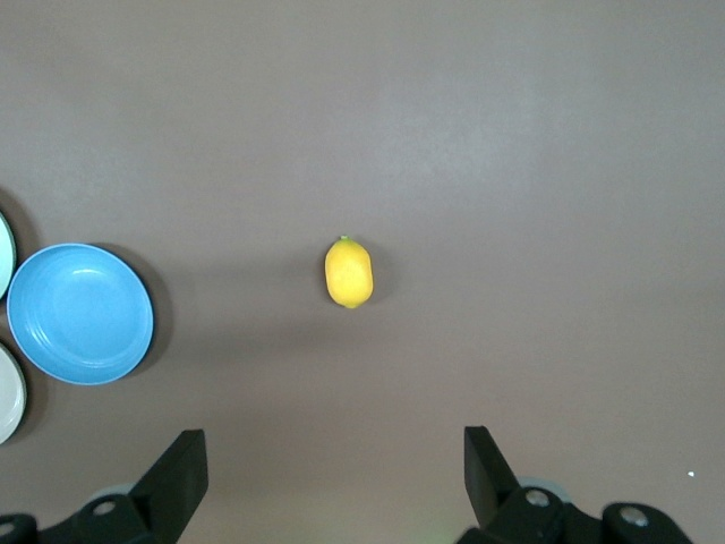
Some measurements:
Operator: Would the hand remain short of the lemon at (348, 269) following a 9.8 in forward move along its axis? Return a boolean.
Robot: true
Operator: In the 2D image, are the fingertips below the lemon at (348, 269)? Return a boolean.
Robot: true
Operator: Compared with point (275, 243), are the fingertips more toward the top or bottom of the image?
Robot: bottom
